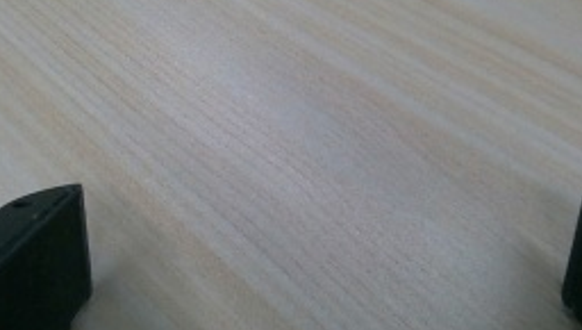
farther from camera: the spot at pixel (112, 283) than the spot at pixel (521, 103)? No.
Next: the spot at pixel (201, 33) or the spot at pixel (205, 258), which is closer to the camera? The spot at pixel (205, 258).
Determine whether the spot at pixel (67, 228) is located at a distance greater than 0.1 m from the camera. No.
